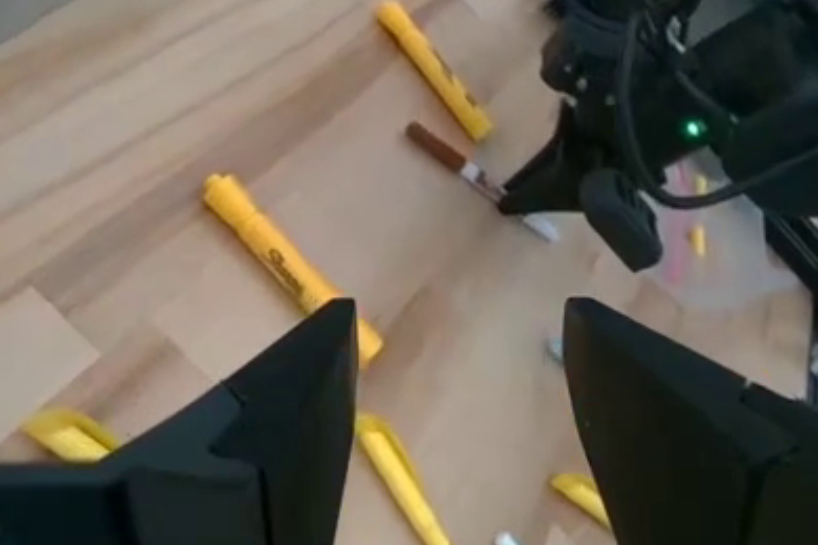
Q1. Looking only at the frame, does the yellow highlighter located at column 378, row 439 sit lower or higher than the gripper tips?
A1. lower

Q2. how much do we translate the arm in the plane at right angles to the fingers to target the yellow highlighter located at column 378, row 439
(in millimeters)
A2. 23 left / 157 down

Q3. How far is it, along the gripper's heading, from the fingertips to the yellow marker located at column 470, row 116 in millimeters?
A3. 381

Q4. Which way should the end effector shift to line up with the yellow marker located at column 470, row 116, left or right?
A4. right

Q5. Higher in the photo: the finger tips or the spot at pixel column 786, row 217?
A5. the spot at pixel column 786, row 217

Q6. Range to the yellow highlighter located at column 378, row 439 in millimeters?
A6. 327

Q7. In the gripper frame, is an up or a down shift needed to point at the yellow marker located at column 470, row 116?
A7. down

